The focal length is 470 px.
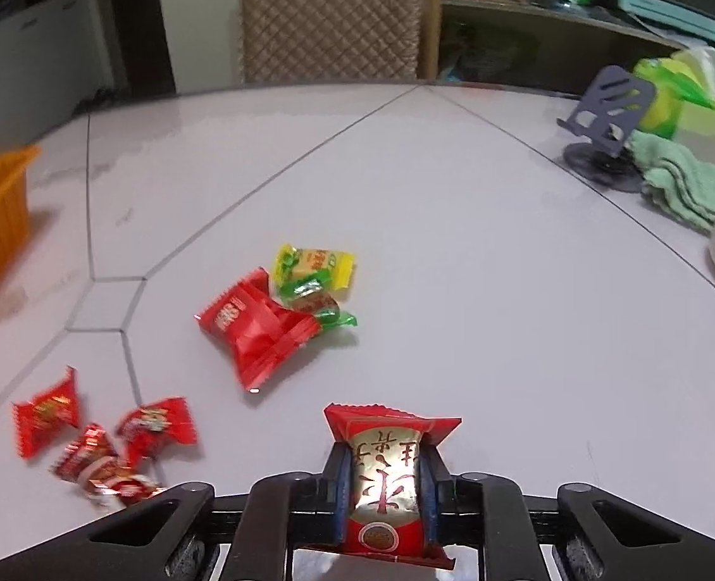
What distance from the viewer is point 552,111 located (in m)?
0.485

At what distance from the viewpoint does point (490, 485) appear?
89mm

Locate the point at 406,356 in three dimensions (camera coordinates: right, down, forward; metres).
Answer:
(0.025, 0.033, 0.240)

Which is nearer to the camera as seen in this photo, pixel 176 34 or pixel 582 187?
pixel 582 187

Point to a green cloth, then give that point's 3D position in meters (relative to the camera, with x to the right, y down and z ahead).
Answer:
(683, 177), at (0.269, -0.103, 0.320)

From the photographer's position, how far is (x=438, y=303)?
0.877 ft

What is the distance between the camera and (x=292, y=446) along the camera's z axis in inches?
8.09

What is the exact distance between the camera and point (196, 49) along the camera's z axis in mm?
1265

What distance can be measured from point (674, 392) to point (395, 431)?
18.3cm

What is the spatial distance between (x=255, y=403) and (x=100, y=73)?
3295mm

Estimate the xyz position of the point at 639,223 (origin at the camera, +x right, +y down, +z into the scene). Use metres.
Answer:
(0.222, -0.059, 0.327)

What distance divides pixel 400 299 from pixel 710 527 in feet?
0.689

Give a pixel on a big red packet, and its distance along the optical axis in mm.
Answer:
(252, 326), 225 mm

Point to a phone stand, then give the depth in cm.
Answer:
[607, 126], 34.2 cm

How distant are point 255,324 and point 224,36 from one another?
1.329 m

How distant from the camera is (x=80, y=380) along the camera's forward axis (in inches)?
9.25

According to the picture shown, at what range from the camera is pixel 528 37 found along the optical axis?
45.45 inches

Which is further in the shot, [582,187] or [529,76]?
[529,76]

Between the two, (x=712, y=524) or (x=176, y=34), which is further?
(x=176, y=34)

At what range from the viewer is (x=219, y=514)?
81 mm
